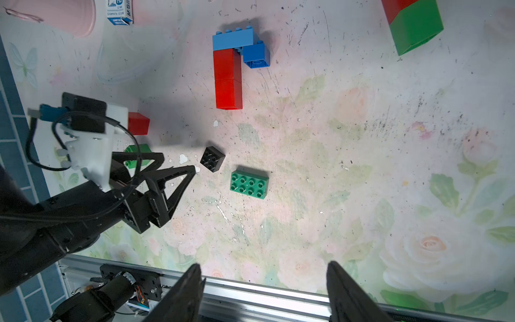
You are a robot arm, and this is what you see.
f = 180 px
Q: Trimming the image upward from its lower edge, which of the red square brick @ (138,123) or the green eight-stud brick @ (249,184) is the last to be trimmed off?
A: The red square brick.
Q: If you slide a card upward over the picture from the bottom, which of the green eight-stud brick @ (249,184) or the red square brick @ (138,123) disappears sooner?
A: The green eight-stud brick.
Q: In a left-right flipped copy of this picture, which side would the green eight-stud brick @ (249,184) be on relative to the red square brick @ (138,123), left or right?
A: Left.
